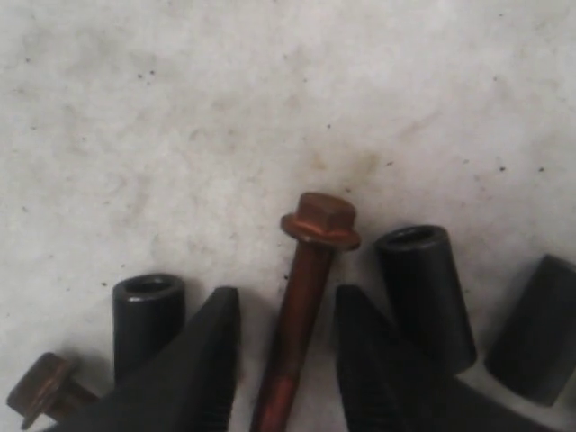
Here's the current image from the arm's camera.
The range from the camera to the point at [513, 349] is 0.111 m.
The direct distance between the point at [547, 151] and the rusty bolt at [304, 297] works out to 0.072 m.
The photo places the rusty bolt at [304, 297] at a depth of 0.110 m.
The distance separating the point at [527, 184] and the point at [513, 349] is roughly 0.042 m.
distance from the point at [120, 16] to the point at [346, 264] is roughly 0.086 m
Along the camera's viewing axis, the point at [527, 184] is 0.115 m out.
